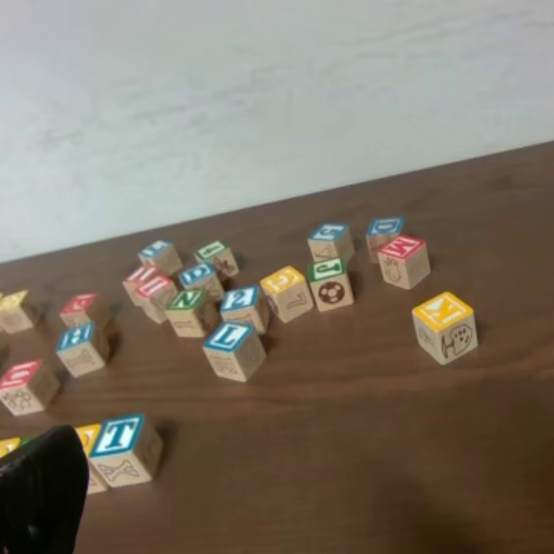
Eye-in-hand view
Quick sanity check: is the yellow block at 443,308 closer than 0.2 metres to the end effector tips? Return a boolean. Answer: false
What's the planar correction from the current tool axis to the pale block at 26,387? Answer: Go 0.231 metres left and 0.169 metres down.
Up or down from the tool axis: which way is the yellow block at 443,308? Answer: You'd move down.
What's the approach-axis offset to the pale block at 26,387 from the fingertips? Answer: That'd be 0.242 metres.
